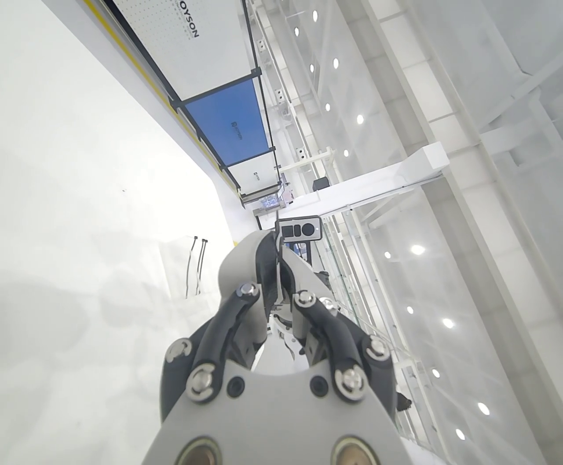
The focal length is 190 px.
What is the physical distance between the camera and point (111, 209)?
26.0 cm

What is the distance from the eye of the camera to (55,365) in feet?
0.520

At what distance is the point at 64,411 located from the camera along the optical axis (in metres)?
0.155

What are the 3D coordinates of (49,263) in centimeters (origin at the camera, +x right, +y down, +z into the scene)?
(-20.5, 2.4, 17.8)

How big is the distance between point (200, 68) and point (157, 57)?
38.4 centimetres

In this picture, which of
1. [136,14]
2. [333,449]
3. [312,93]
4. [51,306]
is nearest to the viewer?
[333,449]

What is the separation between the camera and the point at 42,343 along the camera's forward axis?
15.7 cm

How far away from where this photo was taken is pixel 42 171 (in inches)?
7.82

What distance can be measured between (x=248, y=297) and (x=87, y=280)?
0.693 ft

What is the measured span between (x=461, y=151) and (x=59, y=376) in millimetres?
5897

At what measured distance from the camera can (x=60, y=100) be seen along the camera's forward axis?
243 mm

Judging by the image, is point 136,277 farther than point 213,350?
Yes

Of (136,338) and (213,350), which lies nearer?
(213,350)

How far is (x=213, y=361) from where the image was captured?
6.9 cm

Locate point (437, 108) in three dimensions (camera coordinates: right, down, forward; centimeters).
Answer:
(334.2, -265.7, 404.2)

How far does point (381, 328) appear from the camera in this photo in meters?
5.608

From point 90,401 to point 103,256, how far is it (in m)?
0.139

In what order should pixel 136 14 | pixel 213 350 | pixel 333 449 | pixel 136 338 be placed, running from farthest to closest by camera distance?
pixel 136 14 → pixel 136 338 → pixel 213 350 → pixel 333 449

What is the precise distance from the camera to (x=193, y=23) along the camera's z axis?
171.4 centimetres

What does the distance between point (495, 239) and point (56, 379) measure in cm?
570.5

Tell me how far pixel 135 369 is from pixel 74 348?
0.072 meters

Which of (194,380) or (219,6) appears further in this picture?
(219,6)

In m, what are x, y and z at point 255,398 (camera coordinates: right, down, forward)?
(-0.006, 0.050, 0.061)
